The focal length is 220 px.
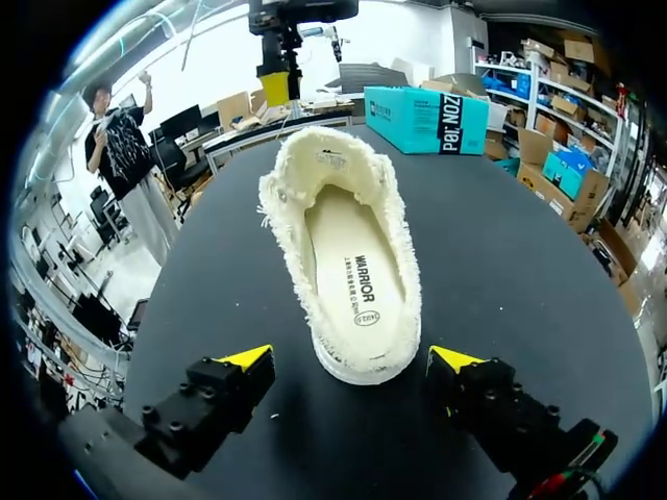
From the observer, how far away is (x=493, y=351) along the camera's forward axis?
13.9 cm

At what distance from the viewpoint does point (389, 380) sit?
13.8cm

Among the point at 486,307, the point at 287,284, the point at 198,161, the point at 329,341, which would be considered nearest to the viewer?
the point at 329,341

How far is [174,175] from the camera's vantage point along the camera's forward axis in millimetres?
1657

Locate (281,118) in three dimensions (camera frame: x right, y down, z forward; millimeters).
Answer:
(-425, -950, 1134)

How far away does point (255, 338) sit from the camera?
0.553 ft

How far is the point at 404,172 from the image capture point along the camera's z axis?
1.160ft

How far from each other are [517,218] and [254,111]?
1892 mm

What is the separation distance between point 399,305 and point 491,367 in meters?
0.087

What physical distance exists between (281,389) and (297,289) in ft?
0.261

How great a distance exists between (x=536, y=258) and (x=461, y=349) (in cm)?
16.9

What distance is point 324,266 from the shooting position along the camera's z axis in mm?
184

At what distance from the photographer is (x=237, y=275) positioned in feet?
0.724

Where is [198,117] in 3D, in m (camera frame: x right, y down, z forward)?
(-1.939, -1.928, 1.847)

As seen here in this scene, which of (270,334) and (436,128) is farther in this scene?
(436,128)

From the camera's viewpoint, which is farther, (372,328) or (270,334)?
(270,334)

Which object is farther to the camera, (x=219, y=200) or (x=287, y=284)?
(x=219, y=200)

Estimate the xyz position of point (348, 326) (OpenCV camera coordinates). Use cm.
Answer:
(0.1, 4.2, 14.6)

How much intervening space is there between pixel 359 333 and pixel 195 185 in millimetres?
2664

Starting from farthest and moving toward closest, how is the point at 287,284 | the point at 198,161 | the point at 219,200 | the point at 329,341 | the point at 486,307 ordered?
the point at 198,161 > the point at 219,200 > the point at 287,284 > the point at 486,307 > the point at 329,341

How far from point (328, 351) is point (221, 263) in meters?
0.198

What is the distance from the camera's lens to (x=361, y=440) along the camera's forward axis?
0.110 metres

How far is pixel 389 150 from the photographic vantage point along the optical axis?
0.440 m
